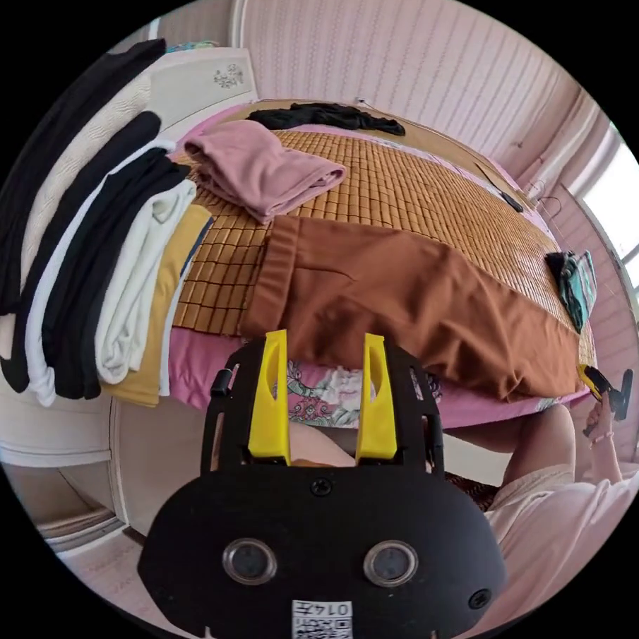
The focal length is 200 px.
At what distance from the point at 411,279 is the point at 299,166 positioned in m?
0.343

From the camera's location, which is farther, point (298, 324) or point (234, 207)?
point (234, 207)

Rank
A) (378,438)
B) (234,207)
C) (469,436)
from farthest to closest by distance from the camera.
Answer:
(469,436), (234,207), (378,438)

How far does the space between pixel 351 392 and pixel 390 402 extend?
0.200 m

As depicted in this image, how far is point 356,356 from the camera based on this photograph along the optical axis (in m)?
0.237

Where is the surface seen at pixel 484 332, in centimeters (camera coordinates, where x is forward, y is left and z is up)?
(28.2, -29.5, -2.0)

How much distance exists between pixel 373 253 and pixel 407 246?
73 millimetres

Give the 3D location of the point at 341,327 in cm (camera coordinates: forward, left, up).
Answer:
(24.5, -2.7, -1.0)

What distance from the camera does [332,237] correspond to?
0.929ft

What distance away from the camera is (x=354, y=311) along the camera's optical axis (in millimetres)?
247

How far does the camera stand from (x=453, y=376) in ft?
0.847

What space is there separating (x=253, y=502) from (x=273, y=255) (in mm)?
266

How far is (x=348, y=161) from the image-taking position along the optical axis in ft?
1.665

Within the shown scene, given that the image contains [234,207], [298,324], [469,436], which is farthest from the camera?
[469,436]

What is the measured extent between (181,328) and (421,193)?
2.262 feet

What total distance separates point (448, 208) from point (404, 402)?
0.657 metres

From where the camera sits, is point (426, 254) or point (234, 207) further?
point (234, 207)

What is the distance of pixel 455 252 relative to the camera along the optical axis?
1.007 feet

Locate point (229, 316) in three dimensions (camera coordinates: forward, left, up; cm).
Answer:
(28.4, 13.5, 0.5)

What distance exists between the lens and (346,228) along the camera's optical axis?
29.3 cm

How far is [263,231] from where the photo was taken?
34.9cm

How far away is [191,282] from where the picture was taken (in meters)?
0.303
